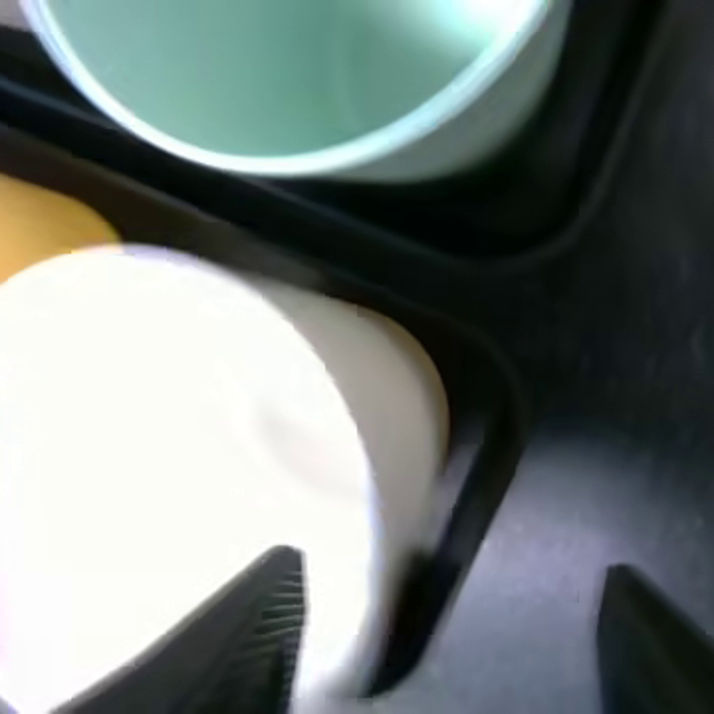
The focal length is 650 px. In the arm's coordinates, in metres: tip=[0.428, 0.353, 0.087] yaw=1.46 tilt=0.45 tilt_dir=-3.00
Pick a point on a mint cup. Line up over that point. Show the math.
Mint cup: at (296, 82)
Spot straight below the gripper: (509, 429)
Error right in the picture ≈ -0.047 m
Error up in the picture ≈ 0.084 m
Picture right, in the arm's axes = (cos(yaw), sin(yaw)) = (cos(1.46), sin(1.46)) = (0.111, 0.994)
Picture up, in the arm's axes = (-sin(yaw), cos(yaw)) = (-0.994, 0.111)
Move = error right · picture right + error up · picture up = -0.047 · (0.111, 0.994) + 0.084 · (-0.994, 0.111) = (-0.089, -0.037) m
Goal = tip + move = (0.428, 0.353) + (-0.089, -0.037) = (0.339, 0.316) m
Length of the move = √((-0.089)² + (-0.037)²) = 0.096 m
Lined up to begin with (within 0.02 m)? 0.096 ≥ 0.02, so no
